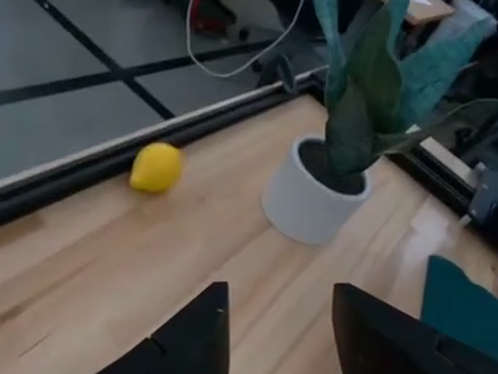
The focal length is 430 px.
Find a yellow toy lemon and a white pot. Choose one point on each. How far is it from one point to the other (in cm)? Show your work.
Yellow toy lemon: at (156, 167), depth: about 39.2 cm
White pot: at (307, 208), depth: about 42.5 cm
Difference across the image: about 14.7 cm
Depth difference = 42.5 - 39.2 = 3.3 cm
Distance = sqrt(difference across the image^2 + depth difference^2) = sqrt(14.7^2 + 3.3^2) = 15.1 cm
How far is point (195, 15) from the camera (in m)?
2.643
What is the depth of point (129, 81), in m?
2.017
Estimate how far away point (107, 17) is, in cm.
232.3
